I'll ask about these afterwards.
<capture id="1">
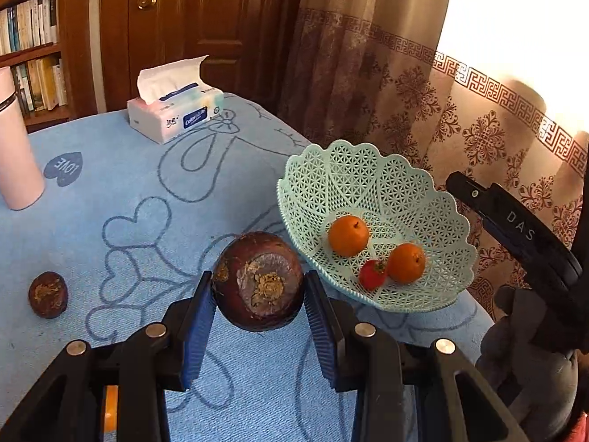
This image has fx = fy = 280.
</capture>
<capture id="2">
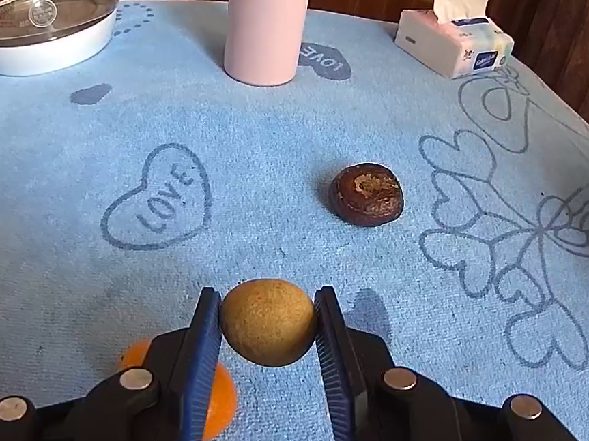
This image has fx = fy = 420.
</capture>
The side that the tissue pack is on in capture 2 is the right.
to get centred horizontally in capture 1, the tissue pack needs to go right.
